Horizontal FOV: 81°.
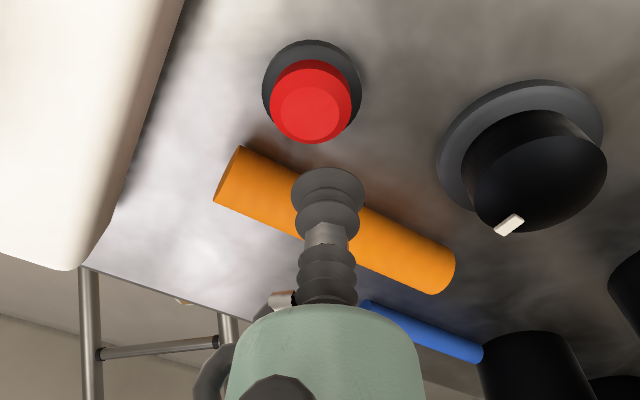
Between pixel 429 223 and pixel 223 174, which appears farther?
pixel 429 223

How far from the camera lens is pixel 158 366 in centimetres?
215.2

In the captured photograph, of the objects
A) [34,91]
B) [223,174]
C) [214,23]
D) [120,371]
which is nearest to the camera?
[34,91]

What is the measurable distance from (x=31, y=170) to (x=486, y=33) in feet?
0.726

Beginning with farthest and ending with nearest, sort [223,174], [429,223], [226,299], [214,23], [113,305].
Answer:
[113,305] > [226,299] > [429,223] > [223,174] > [214,23]

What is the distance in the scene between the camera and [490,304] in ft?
1.055

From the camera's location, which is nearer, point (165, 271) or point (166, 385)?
point (165, 271)

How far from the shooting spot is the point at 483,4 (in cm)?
17.0

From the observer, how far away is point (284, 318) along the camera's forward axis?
0.070 meters

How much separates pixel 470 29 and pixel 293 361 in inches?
6.89

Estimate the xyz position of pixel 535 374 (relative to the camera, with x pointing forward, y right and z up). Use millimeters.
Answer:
(318, 184, -149)

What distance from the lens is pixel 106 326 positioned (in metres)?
1.981

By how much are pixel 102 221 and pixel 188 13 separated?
0.419 ft

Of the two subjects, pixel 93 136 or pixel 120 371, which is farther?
pixel 120 371

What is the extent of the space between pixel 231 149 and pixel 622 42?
20.9 centimetres

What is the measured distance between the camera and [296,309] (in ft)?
0.232

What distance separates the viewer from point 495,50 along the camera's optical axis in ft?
0.601

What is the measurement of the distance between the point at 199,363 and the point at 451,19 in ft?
8.013

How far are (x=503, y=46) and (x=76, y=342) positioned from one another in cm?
246.0

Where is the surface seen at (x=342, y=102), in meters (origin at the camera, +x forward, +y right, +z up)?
(0.176, 0.011, 0.046)

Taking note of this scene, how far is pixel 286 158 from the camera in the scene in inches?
8.98

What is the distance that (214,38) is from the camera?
0.600 ft

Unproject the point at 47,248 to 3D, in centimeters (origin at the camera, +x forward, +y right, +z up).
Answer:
(20.4, -14.9, -2.7)
